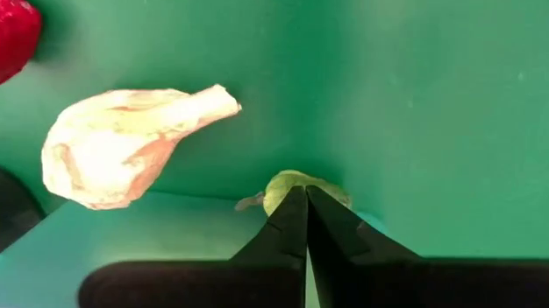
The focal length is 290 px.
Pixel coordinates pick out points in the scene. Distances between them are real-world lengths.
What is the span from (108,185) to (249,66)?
0.07 m

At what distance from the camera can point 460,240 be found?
153 mm

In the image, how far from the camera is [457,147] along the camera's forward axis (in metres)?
0.12

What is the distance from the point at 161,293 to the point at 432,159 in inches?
4.90

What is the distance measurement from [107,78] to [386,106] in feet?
0.37

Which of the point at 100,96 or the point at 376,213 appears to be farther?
the point at 376,213

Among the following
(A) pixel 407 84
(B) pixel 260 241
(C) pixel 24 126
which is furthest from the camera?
(C) pixel 24 126

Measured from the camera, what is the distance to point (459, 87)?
0.11 m

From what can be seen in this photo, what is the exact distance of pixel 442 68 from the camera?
10.3 centimetres

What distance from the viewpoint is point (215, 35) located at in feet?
0.34

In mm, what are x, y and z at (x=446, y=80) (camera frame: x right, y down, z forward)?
(64, -27, 105)

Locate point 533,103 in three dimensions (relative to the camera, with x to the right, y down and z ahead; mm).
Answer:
(98, -19, 108)

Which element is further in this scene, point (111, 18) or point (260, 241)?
point (111, 18)

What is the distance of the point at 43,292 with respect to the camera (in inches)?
3.68

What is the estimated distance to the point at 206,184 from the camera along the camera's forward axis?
143 millimetres

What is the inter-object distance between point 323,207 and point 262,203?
0.06m

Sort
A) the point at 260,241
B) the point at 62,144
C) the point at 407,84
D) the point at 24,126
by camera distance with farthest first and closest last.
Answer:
the point at 24,126, the point at 407,84, the point at 62,144, the point at 260,241

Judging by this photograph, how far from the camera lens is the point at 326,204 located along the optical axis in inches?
3.39

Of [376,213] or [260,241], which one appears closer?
[260,241]

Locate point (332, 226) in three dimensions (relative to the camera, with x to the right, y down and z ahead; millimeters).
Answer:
(15, 18, 72)

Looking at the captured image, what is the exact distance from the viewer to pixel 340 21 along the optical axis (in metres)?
0.10

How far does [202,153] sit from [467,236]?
14.5 cm

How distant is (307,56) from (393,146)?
0.06 metres
